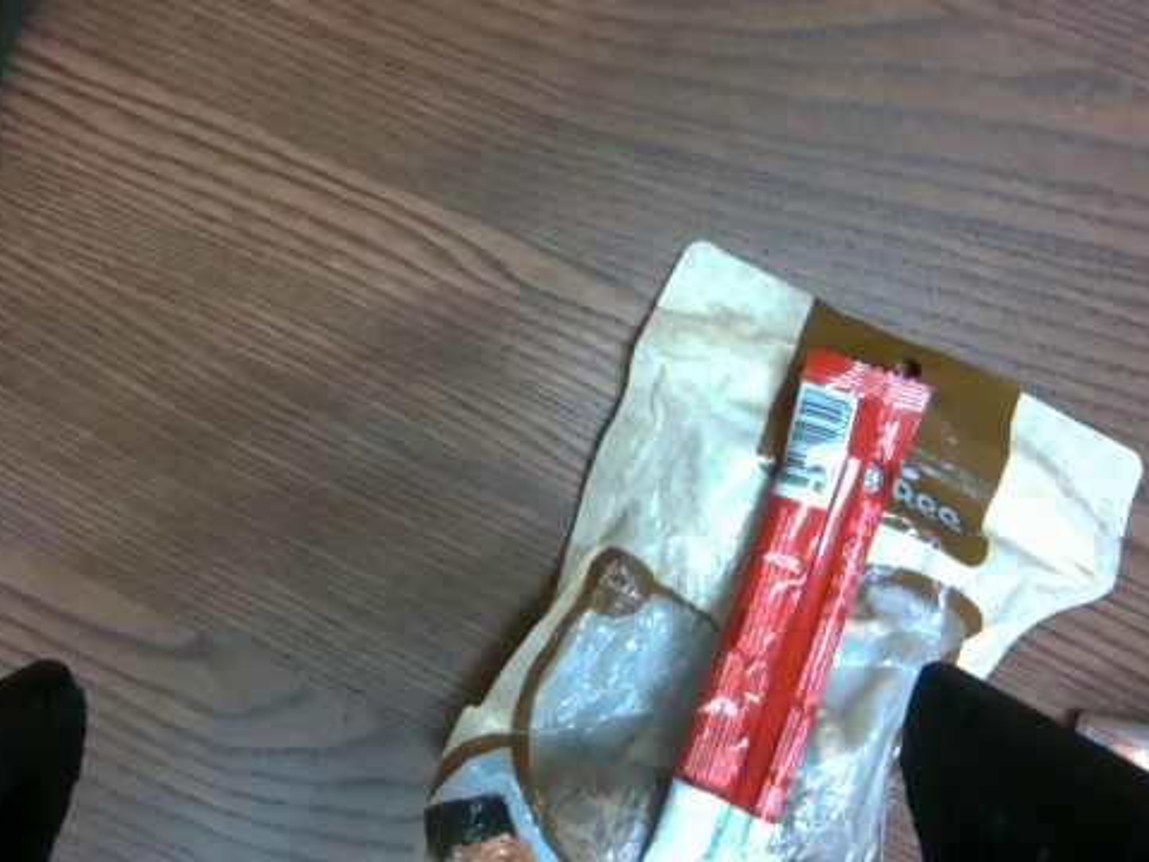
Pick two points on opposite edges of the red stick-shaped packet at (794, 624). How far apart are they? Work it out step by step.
Actual span: about 2.7 cm
Endpoints: (736, 606), (839, 639)
Span in pixels = sqrt((839 - 736)^2 + (639 - 606)^2) = 108 px
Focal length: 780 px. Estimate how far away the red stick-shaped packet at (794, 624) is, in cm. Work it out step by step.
Distance = focal length * actual span / span in pixels = 780 * 2.7 / 108 = 19.5 cm
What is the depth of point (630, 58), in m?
0.25
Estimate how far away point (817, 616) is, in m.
0.21
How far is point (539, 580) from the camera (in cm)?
25.2
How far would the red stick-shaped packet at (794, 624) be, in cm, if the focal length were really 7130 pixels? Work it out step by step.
Distance = focal length * actual span / span in pixels = 7130 * 2.7 / 108 = 178.2 cm
